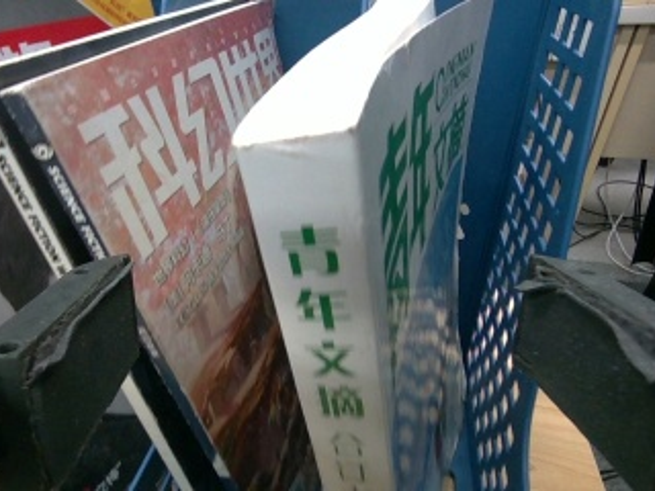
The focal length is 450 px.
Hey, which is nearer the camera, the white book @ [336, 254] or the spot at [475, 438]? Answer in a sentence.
The white book @ [336, 254] is the nearer one.

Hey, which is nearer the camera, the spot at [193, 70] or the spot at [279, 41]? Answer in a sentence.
The spot at [193, 70] is the nearer one.

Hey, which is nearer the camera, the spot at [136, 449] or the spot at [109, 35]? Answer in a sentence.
The spot at [109, 35] is the nearer one.

